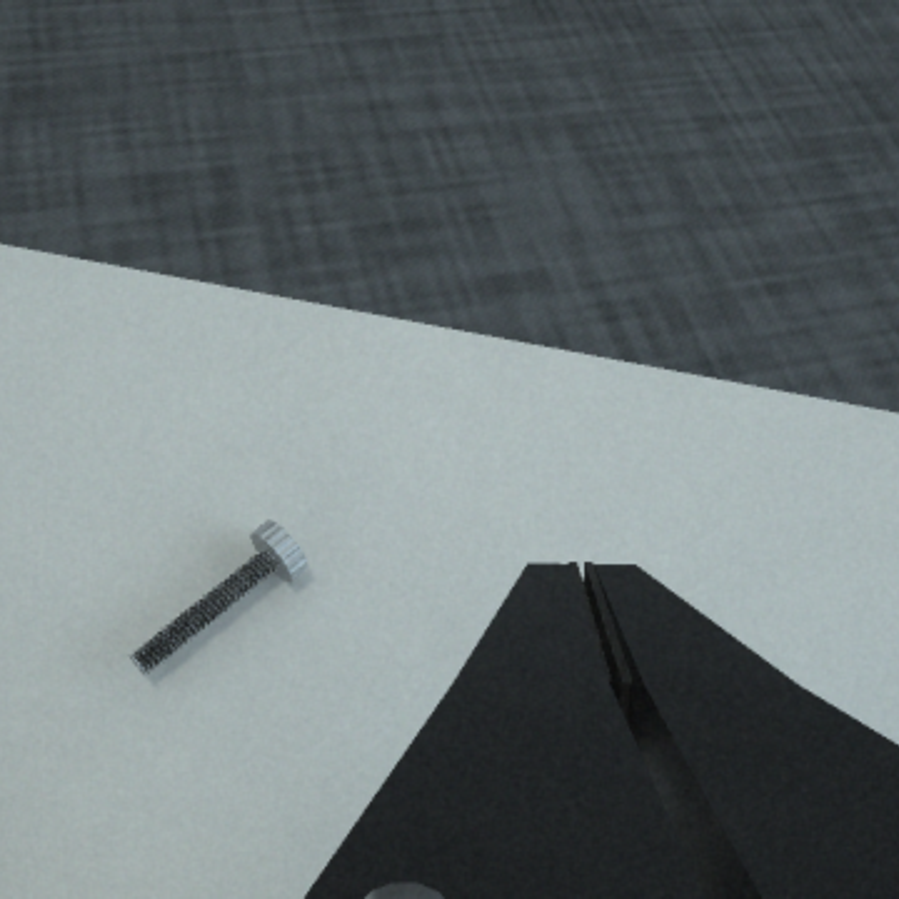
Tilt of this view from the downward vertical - 32°
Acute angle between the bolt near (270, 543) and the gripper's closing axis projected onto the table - 47°
